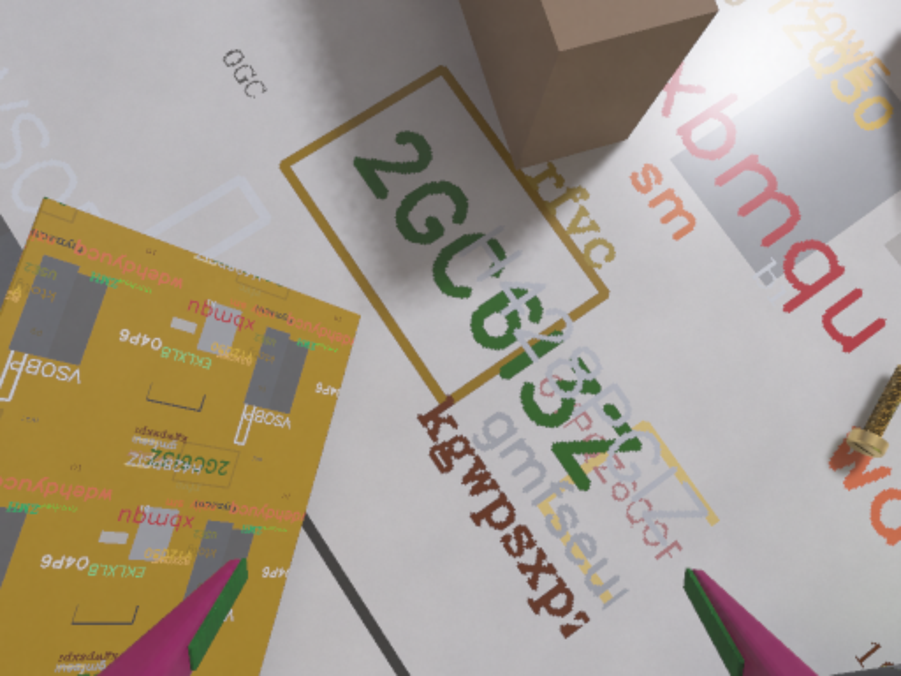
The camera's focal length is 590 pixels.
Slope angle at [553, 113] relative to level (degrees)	90 deg
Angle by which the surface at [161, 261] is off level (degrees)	38 deg
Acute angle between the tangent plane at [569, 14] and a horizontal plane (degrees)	0 deg
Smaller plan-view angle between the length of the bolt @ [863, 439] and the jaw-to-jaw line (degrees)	57 deg
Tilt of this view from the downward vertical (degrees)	9 deg
